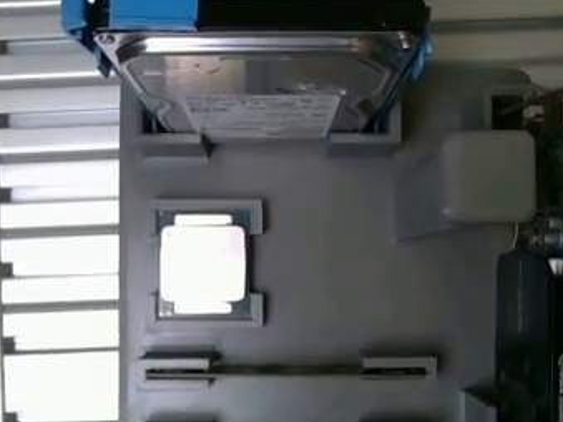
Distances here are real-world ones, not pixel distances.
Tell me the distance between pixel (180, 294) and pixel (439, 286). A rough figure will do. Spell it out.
one hundred thirty-three millimetres
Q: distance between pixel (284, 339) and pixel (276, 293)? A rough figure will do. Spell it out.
twenty-four millimetres
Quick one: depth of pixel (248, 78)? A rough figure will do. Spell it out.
two hundred twenty-seven millimetres
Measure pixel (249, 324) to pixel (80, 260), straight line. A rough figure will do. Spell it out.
ninety-eight millimetres
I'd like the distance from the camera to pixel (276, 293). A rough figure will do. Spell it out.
three hundred thirty-seven millimetres
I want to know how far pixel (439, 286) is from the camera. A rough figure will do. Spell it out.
three hundred thirty-eight millimetres
